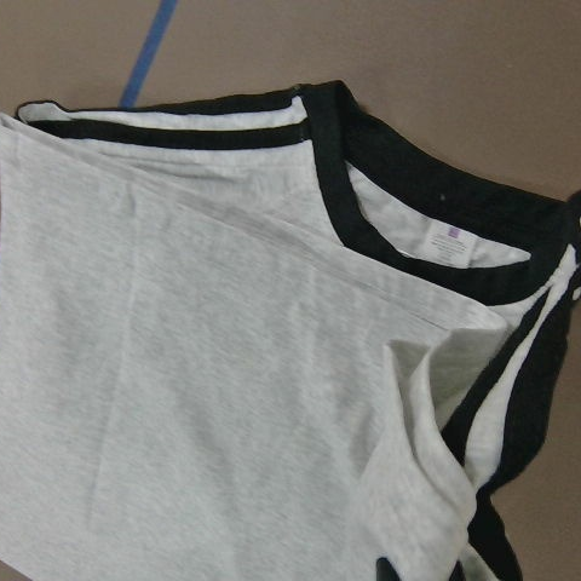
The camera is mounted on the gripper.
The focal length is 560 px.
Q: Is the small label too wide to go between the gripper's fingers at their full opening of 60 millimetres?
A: No.
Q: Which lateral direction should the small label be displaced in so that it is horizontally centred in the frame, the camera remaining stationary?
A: left
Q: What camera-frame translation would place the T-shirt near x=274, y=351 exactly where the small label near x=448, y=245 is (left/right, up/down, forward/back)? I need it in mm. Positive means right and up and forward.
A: (98, 60, -28)
